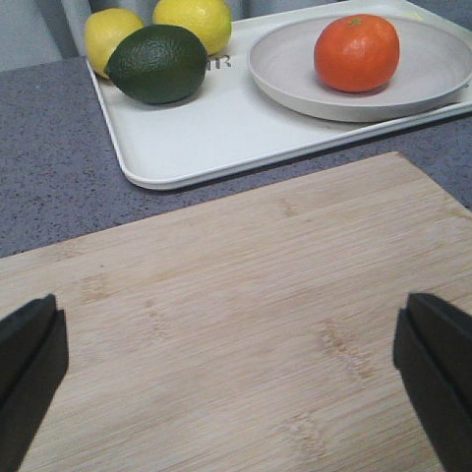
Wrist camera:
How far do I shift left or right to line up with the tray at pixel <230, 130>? About 0.2 inches right.
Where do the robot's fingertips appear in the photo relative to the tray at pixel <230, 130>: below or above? In the photo, the robot's fingertips are below the tray at pixel <230, 130>.
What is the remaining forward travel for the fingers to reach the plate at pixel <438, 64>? I'd say 15.0 inches.
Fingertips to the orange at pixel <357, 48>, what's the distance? The orange at pixel <357, 48> is 13.2 inches away.
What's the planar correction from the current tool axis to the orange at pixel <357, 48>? It's 4.2 inches right and 2.4 inches up.
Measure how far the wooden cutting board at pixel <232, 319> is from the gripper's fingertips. Roughly 4.9 inches.
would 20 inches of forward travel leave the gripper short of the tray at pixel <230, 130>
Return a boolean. false
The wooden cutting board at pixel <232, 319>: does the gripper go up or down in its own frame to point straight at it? It's down in the gripper's frame.
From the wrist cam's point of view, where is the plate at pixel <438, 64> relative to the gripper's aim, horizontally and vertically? Translate 7.9 inches right and 1.7 inches up.
